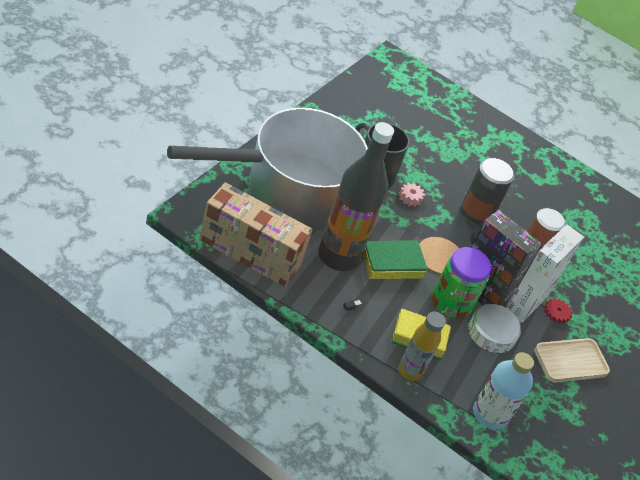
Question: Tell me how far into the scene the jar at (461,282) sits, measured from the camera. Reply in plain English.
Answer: Along the camera's viewing axis, the jar at (461,282) is 1.71 m out.

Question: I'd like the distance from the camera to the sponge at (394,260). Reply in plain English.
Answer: The distance between the lens and the sponge at (394,260) is 1.80 m.

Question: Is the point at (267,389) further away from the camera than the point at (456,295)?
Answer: yes

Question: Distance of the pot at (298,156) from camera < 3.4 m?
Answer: yes

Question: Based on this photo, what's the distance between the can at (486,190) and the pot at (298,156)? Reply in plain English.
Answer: Measured in 3D, the distance from the can at (486,190) to the pot at (298,156) is 0.36 m.

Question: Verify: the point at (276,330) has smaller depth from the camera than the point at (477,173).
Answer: no

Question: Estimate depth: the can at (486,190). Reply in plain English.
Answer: The z-distance from the camera to the can at (486,190) is 1.88 m.

